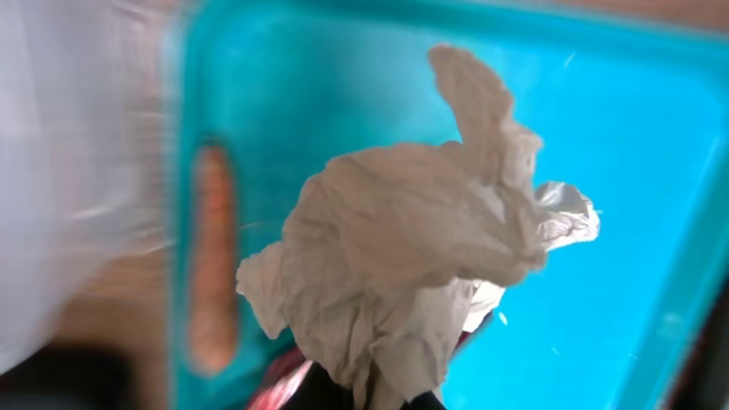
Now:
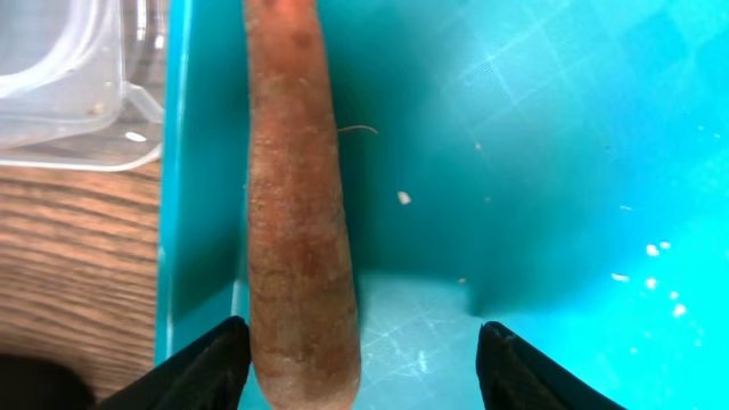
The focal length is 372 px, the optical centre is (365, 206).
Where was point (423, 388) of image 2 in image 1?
hidden
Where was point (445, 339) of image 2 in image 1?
hidden
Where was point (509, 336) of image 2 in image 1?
on the gripper
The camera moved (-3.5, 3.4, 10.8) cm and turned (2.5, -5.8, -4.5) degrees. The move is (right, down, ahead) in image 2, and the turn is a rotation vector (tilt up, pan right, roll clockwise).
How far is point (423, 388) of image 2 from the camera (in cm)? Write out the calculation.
In image 1: hidden, so can't triangulate
Depth ≈ 11.5 cm
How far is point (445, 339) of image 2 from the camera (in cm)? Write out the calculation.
In image 1: hidden, so can't triangulate
Depth ≈ 10.9 cm
